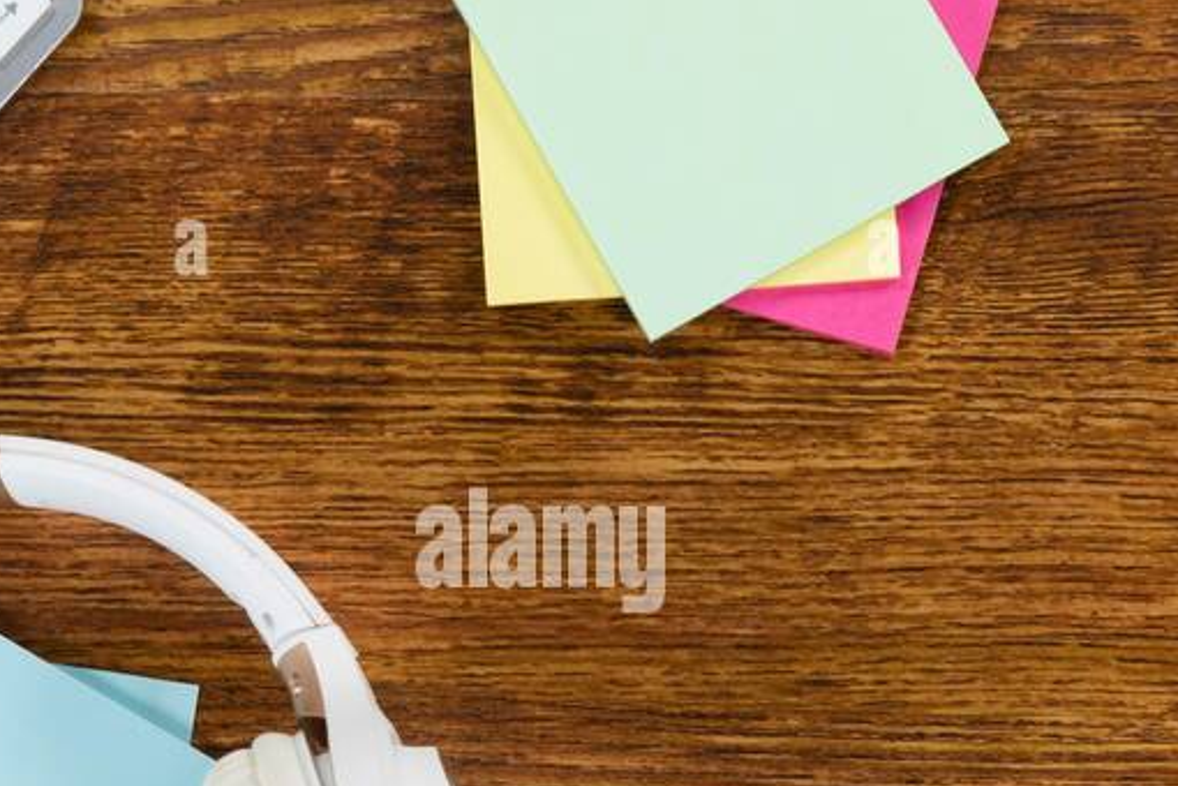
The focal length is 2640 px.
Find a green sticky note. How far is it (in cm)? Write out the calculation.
Position in the image: (728, 63)
Opposite edges: (493, 70), (962, 63)
Span in pixels = sqrt((962 - 493)^2 + (70 - 63)^2) = 469 px
Physical span ≈ 8.9 cm
Distance from the camera = focal length * physical span / span in pixels = 2640 * 8.9 / 469 = 50.1 cm
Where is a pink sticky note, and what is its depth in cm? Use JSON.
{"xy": [918, 216], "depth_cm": 50.4}
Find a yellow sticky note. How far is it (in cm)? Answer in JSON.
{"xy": [527, 181], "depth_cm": 50.4}
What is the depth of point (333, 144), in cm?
50.7
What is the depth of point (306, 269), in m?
0.505
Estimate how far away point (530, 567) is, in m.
0.501
